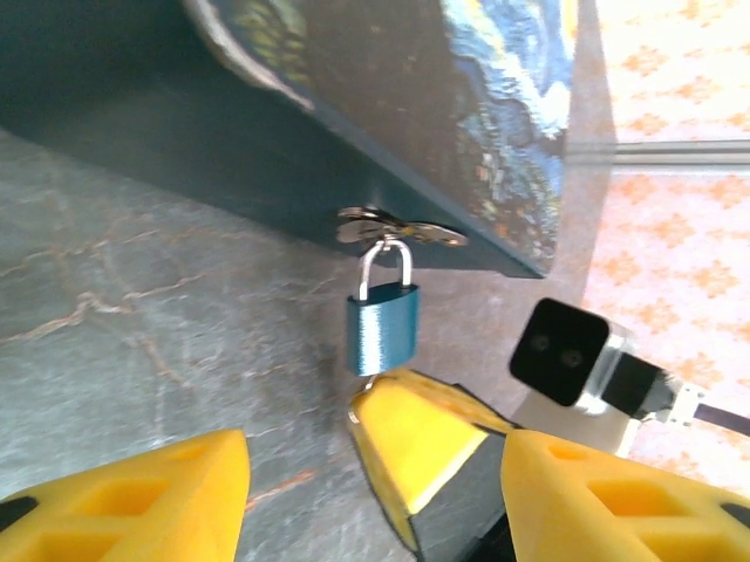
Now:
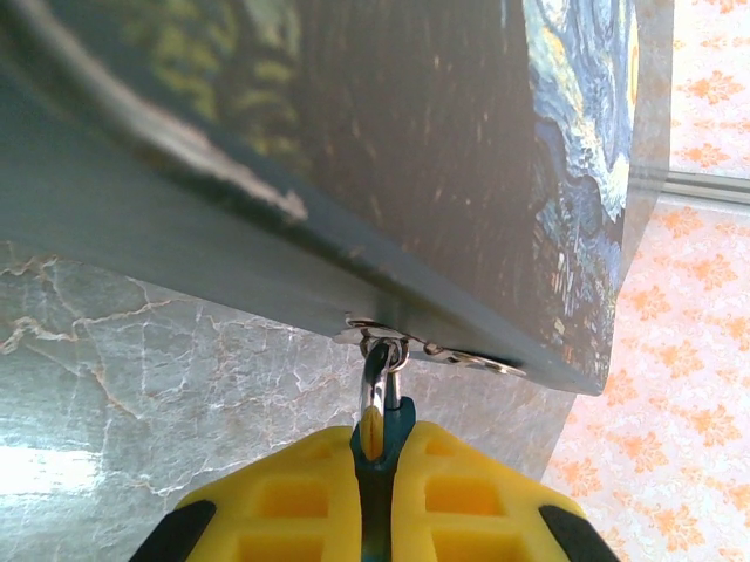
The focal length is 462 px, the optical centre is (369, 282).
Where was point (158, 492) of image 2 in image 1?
hidden
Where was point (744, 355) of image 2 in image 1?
[714, 302]
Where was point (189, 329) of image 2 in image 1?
[219, 301]
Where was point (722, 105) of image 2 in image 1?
[654, 76]
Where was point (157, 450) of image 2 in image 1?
[204, 416]
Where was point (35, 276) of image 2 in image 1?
[92, 255]
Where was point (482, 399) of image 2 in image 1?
[481, 368]
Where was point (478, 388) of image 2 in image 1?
[476, 356]
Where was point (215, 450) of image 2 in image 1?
[252, 416]
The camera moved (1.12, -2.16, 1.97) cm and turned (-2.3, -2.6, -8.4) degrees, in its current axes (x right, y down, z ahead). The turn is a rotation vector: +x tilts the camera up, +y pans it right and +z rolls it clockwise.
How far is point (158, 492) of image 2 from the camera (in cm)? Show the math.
Match in image 1: hidden, so can't triangulate
Depth ~ 15.3 cm
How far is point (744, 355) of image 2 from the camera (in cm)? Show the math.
Match in image 1: (714, 302)
Lens distortion: small
Corrected for the turn = (714, 302) rotated by (2.3, 2.6, 8.4) degrees = (741, 337)
Shift in y = 337 - 355 = -18 px
Pixels from centre = 337 - 282 = 55 px
Depth = (focal length * move down - pixels from centre * move ahead) / shift = (462 * (-2.16) - 55 * 1.97) / (-18) = (-997.92 - 108.35) / (-18) = -1106.27 / (-18) = 61.5 cm
